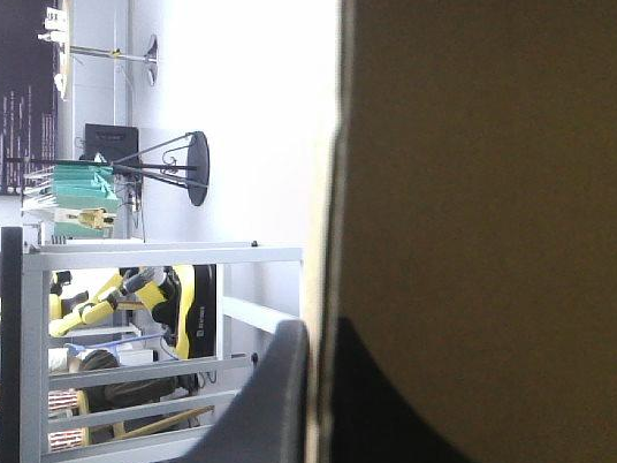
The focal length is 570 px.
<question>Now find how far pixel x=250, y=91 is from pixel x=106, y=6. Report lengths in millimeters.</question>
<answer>About 2470 millimeters.</answer>
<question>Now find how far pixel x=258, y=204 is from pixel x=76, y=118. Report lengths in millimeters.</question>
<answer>About 2497 millimeters.</answer>
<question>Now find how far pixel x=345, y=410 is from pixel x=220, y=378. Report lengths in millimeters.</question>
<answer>About 3455 millimeters.</answer>
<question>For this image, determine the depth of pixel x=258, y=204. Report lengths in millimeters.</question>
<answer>About 2699 millimeters.</answer>
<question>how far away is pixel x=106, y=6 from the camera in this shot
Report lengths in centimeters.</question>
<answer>About 451.1 centimeters.</answer>
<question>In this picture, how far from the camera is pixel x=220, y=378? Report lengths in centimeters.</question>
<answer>About 339.4 centimeters.</answer>
